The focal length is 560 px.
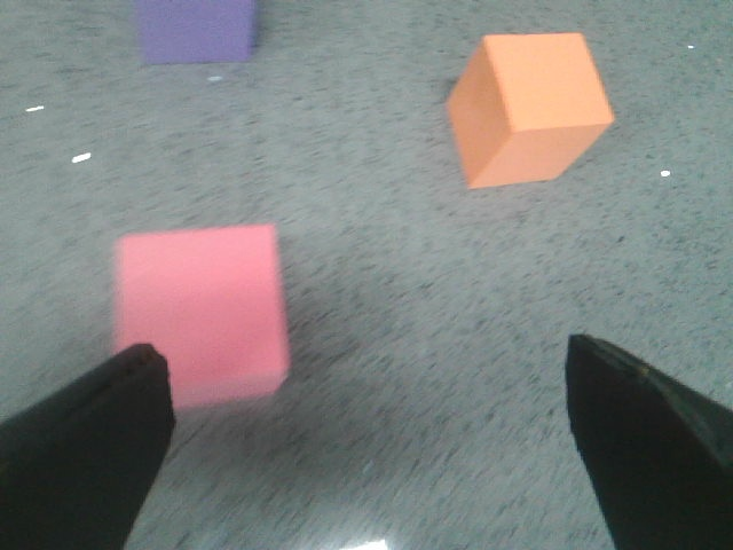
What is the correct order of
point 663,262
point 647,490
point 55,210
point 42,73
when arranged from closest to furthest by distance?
1. point 647,490
2. point 55,210
3. point 42,73
4. point 663,262

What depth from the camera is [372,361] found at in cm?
28.4

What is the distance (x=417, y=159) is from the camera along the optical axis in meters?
0.337

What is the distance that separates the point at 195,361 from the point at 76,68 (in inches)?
7.89

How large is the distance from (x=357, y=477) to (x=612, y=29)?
35.4 cm

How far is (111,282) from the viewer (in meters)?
0.272

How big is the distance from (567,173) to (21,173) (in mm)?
306

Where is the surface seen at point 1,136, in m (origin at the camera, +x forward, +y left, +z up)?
(0.288, 0.186, 0.057)

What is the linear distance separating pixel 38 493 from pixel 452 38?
369mm

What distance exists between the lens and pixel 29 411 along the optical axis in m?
0.072

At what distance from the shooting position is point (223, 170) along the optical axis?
1.002ft

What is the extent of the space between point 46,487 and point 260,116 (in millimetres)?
279

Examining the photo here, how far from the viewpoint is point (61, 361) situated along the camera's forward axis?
254 millimetres

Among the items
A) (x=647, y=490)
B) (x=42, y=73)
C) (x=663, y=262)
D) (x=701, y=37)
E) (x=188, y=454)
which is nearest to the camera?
(x=647, y=490)

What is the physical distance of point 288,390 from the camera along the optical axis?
0.885 ft

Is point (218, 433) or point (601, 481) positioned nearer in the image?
point (601, 481)

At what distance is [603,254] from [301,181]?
0.182 meters

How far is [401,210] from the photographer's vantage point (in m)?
0.321

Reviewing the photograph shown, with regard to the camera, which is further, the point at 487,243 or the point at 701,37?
the point at 701,37

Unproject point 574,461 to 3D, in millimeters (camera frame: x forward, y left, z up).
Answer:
(285, -104, -106)

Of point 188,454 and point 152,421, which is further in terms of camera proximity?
point 188,454

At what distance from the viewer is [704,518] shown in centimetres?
6.7

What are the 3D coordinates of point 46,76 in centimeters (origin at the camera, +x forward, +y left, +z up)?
(30.7, 17.4, 9.4)
